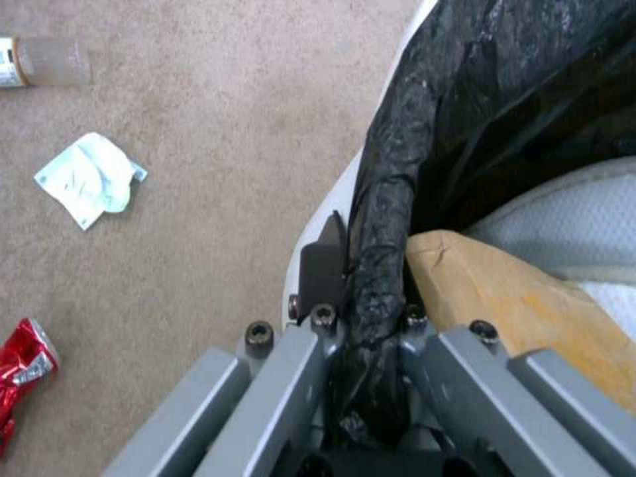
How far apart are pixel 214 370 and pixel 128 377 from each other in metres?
0.380

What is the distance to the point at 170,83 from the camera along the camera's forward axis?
21.82 inches

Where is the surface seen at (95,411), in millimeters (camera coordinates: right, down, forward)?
(-251, 147, 365)

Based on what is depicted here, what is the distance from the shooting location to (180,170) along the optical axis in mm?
499

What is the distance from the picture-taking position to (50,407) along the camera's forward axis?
35.6cm

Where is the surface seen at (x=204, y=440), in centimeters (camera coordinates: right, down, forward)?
(-2.4, 3.2, 6.9)

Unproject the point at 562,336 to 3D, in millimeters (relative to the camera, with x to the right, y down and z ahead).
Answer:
(88, 26, 115)

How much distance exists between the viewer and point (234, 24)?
643 mm

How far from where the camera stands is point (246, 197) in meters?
0.511

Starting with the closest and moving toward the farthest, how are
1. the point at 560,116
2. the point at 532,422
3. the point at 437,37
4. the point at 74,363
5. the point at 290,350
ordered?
the point at 532,422 → the point at 290,350 → the point at 437,37 → the point at 560,116 → the point at 74,363

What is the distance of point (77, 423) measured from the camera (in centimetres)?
35.8

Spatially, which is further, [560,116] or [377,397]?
[560,116]

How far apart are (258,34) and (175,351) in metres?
0.484

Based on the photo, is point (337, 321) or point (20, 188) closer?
point (337, 321)

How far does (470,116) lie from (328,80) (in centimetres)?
56.3

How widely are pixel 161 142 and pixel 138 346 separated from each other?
24.2cm

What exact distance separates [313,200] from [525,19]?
430 mm

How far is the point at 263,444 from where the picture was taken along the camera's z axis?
6.1 centimetres

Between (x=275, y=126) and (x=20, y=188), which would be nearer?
(x=20, y=188)

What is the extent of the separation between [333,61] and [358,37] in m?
0.099

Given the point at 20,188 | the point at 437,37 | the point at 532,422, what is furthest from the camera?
the point at 20,188

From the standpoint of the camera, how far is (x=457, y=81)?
12.0 centimetres

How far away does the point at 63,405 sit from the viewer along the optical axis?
1.181 feet
